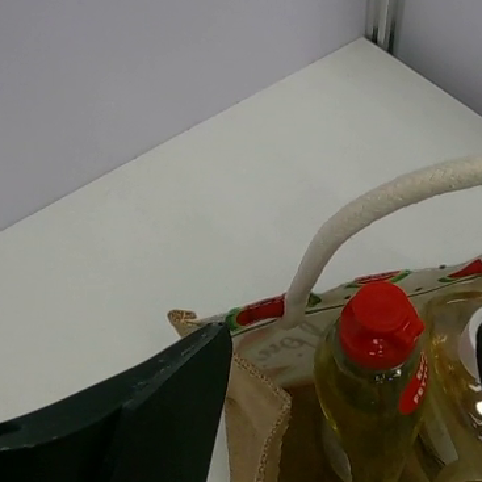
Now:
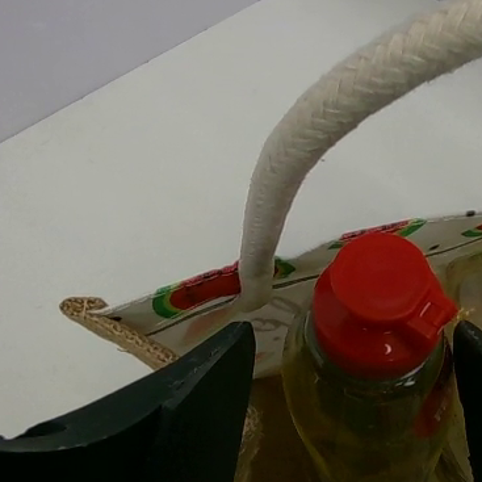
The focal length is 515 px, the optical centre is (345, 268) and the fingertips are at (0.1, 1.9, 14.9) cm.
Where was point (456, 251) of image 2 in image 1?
[434, 292]
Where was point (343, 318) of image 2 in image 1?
[358, 330]
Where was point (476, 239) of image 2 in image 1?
[448, 284]
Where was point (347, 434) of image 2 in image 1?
[356, 411]
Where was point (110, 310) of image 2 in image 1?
[199, 320]
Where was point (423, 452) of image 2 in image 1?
[406, 428]
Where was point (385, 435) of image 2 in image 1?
[381, 410]
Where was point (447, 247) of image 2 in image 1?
[428, 289]
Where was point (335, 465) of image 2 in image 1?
[347, 438]
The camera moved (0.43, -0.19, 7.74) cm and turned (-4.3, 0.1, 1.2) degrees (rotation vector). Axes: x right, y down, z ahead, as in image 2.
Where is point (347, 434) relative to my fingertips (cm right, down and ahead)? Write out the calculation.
Same point in image 1: (356, 411)
Lens distortion: small
Corrected for the turn = (356, 411) rotated by (4.3, -0.1, -1.2) degrees = (357, 370)
Parallax in y = 370 − 434 = -64 px
Pixels from centre = 370 − 268 = 102 px
Depth = (focal length × move down − pixels from centre × move ahead) ÷ parallax = (515 × (-0.19) − 102 × 7.74) ÷ (-64) = (-97.85 − 789.48) ÷ (-64) = -887.33 ÷ (-64) = 13.9 cm
Right of the camera = (x − centre x) × depth ÷ focal length = (347 − 345) × 13.9 ÷ 515 = 0.1 cm
Down from the camera = (y − centre y) × depth ÷ focal length = (434 − 268) × 13.9 ÷ 515 = 4.5 cm
From the fingertips = (right, down, depth) − fingertips = (0.1, 4.5, 13.9) − (0.1, 1.9, 14.9) = (0.0, 2.6, -1.0) cm
Between the fingers? maybe
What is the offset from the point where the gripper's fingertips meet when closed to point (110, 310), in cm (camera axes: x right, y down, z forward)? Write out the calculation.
Same point in image 1: (199, 320)
Lens distortion: small
Corrected for the turn = (199, 320) rotated by (4.3, -0.1, -1.2) degrees = (199, 284)
Parallax in x = 199 − 110 = 89 px
Pixels from centre = 199 − 345 = -146 px
Depth = (focal length × move right − pixels from centre × move ahead) ÷ parallax = (515 × 0.43 − (-146) × 7.74) ÷ 89 = (221.45 − (-1130.04)) ÷ 89 = 1351.49 ÷ 89 = 15.2 cm
Right of the camera = (x − centre x) × depth ÷ focal length = (110 − 345) × 15.2 ÷ 515 = -6.9 cm
Down from the camera = (y − centre y) × depth ÷ focal length = (310 − 268) × 15.2 ÷ 515 = 1.2 cm
From the fingertips = (right, down, depth) − fingertips = (-6.9, 1.2, 15.2) − (0.1, 1.9, 14.9) = (-7.0, -0.7, 0.3) cm
Between the fingers? no
